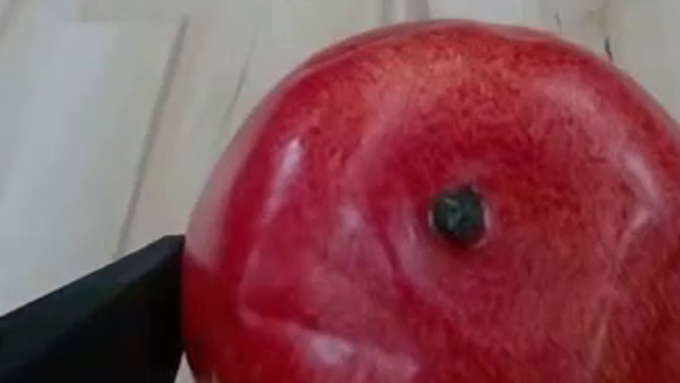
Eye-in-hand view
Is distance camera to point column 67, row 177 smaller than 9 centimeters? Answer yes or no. no
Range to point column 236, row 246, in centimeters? 8.3 centimeters
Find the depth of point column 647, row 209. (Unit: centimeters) 7.6 centimeters
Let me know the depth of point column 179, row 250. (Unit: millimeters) 102 millimeters
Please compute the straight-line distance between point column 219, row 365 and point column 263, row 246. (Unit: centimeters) 1.6 centimeters
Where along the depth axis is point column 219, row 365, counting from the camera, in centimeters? 8.4 centimeters
